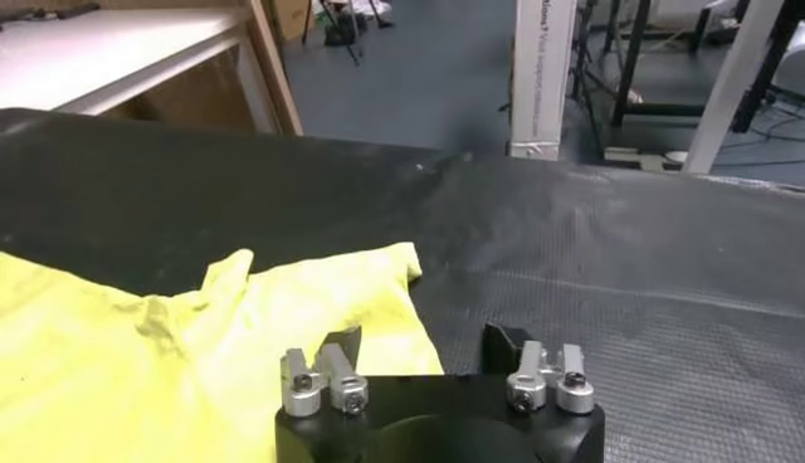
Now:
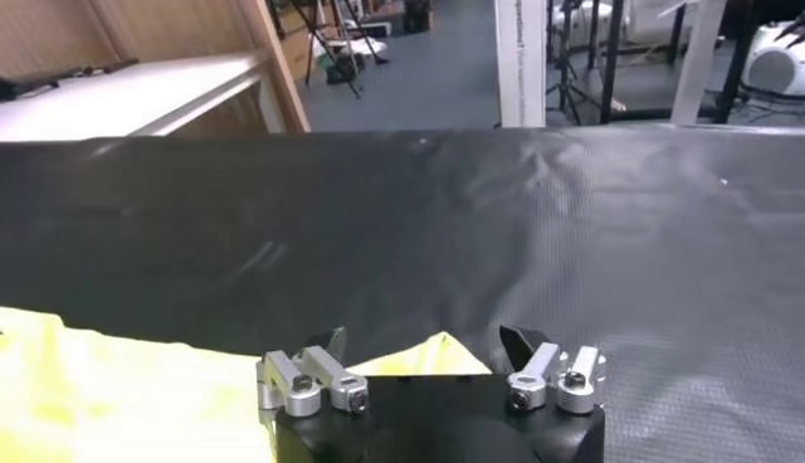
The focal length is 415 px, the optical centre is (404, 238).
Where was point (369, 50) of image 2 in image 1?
[371, 11]
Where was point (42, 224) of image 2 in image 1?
out of view
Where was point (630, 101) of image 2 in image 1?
[647, 93]
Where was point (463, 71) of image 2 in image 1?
[471, 43]
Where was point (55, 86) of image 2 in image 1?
[2, 30]
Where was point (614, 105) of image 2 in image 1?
[630, 96]
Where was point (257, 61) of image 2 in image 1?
[235, 21]
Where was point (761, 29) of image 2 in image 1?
[800, 24]
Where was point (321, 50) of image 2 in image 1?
[320, 8]
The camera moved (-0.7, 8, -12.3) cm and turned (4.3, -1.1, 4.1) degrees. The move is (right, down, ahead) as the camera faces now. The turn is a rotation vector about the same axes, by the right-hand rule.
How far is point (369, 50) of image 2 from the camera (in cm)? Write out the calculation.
Match in image 1: (371, 11)
Lens distortion: small
Corrected for the turn = (371, 11) rotated by (-4.3, 1.1, -4.1) degrees = (366, 53)
Disparity in x = 366 - 369 = -3 px, too small to triangulate
Depth ~ 393.2 cm
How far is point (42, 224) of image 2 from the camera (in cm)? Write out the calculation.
Match in image 1: out of view, so can't triangulate
Depth ~ 49.0 cm
